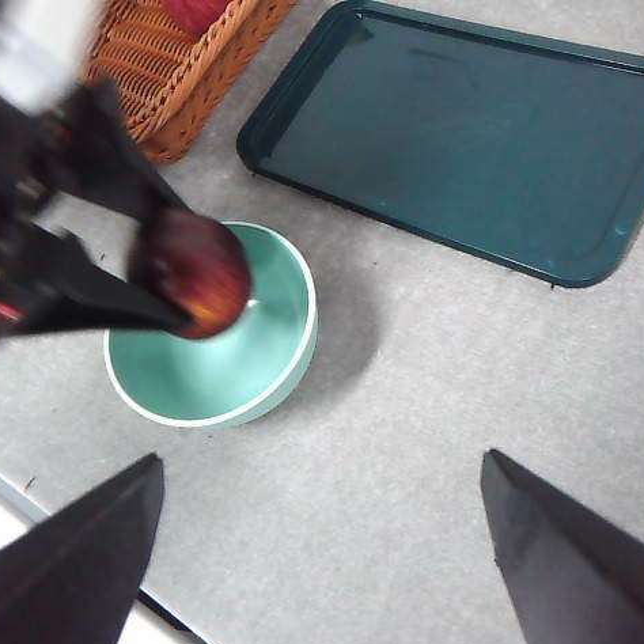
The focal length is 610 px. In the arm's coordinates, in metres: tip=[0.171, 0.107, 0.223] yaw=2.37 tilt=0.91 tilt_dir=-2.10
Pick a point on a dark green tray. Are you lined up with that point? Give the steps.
Dark green tray: at (515, 148)
Spot straight below the gripper: (445, 582)
Offset right in the image: about 0.066 m
Offset up in the image: about 0.247 m
Image right, in the arm's axes = (cos(yaw), sin(yaw)) = (cos(2.37), sin(2.37)) = (-0.717, 0.697)
Image up, in the arm's axes = (-sin(yaw), cos(yaw)) = (-0.697, -0.717)
Move = offset right * image right + offset up * image up = 0.066 * (-0.717, 0.697) + 0.247 * (-0.697, -0.717) = (-0.219, -0.131) m
Target = tip + move = (0.171, 0.107) + (-0.219, -0.131) = (-0.048, -0.024) m
Distance to move = sqrt((-0.219)^2 + (-0.131)^2) = 0.255 m
Lined up (within 0.02 m)? 0.255 >= 0.02, so no
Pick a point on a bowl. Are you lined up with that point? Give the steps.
Bowl: at (224, 379)
Spot straight below the gripper: (445, 582)
Offset right in the image: about -0.119 m
Offset up in the image: about 0.113 m
Image right, in the arm's axes = (cos(yaw), sin(yaw)) = (cos(2.37), sin(2.37)) = (-0.717, 0.697)
Image up, in the arm's axes = (-sin(yaw), cos(yaw)) = (-0.697, -0.717)
Move = offset right * image right + offset up * image up = -0.119 * (-0.717, 0.697) + 0.113 * (-0.697, -0.717) = (0.007, -0.164) m
Target = tip + move = (0.171, 0.107) + (0.007, -0.164) = (0.178, -0.057) m
Distance to move = sqrt(0.007^2 + (-0.164)^2) = 0.164 m
Lined up (within 0.02 m)? 0.164 >= 0.02, so no
